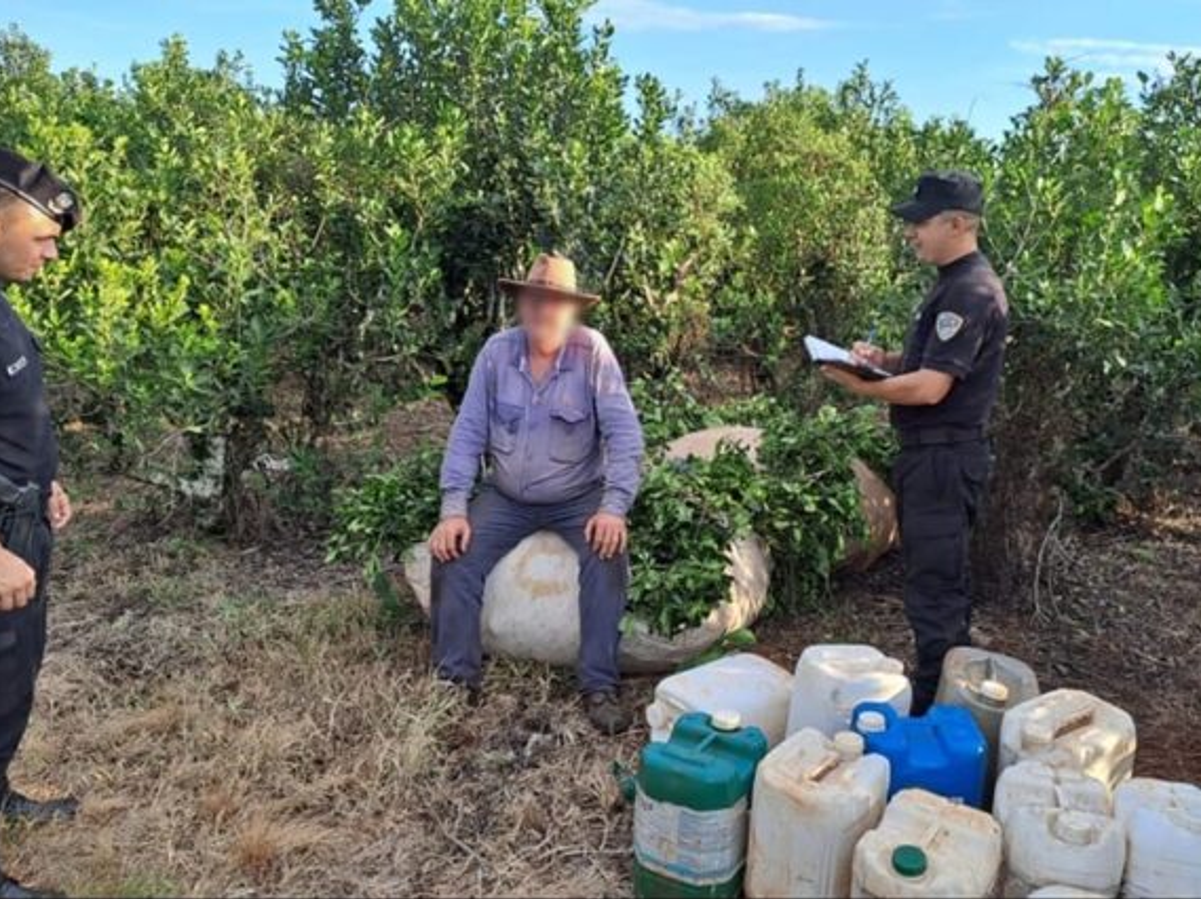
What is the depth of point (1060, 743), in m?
3.217
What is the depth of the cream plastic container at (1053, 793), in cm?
285.5
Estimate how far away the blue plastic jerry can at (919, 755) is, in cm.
309.8
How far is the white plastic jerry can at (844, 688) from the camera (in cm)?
345.7
